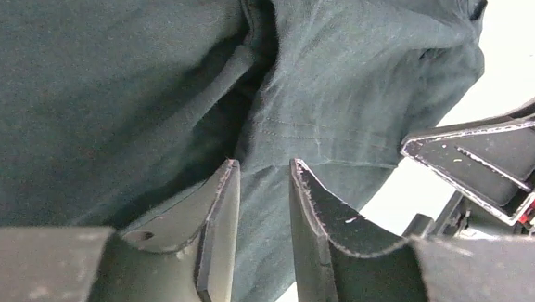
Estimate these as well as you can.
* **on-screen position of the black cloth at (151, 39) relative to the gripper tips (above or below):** above
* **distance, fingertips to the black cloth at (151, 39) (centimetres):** 6.6
